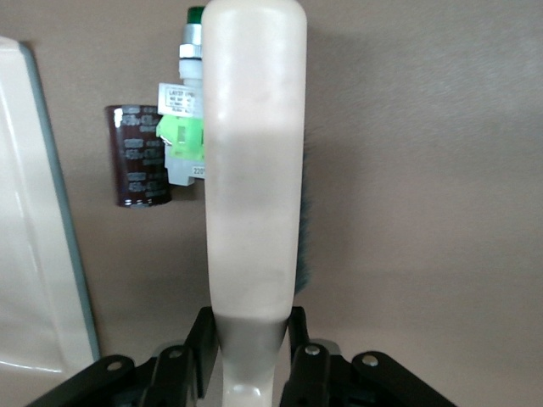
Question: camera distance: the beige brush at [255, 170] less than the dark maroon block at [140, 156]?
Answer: yes

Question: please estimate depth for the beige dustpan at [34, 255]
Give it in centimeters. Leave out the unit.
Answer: 20.8

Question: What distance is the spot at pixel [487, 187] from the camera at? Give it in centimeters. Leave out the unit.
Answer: 16.3

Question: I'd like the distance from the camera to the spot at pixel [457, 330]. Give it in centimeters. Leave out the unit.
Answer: 18.2

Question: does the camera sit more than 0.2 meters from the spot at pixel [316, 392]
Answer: no

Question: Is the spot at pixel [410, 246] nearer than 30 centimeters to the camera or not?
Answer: yes

